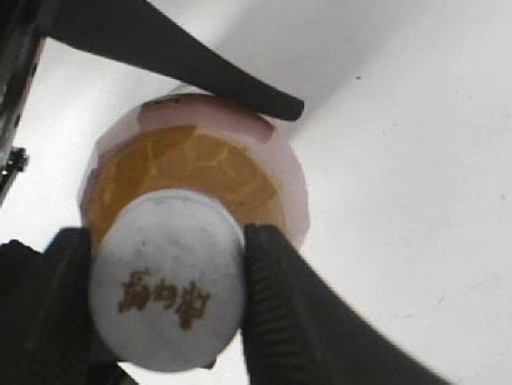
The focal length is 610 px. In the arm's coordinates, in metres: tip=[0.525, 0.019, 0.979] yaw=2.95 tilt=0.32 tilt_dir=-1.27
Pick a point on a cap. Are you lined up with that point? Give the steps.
Cap: at (165, 294)
Going straight down, the gripper lands at: (169, 272)
Offset right in the picture: about 0.002 m
Offset up in the picture: about 0.001 m
Picture right, in the arm's axes = (cos(yaw), sin(yaw)) = (cos(2.95), sin(2.95)) = (-0.982, 0.190)
Picture up, in the arm's axes = (-sin(yaw), cos(yaw)) = (-0.190, -0.982)
Move = offset right * picture right + offset up * picture up = 0.002 * (-0.982, 0.190) + 0.001 * (-0.190, -0.982) = (-0.002, -0.001) m
New position = tip + move = (0.525, 0.019) + (-0.002, -0.001) = (0.523, 0.018) m
Distance to move = sqrt((-0.002)^2 + (-0.001)^2) = 0.002 m
Lined up (within 0.02 m)? 0.002 < 0.02, so yes
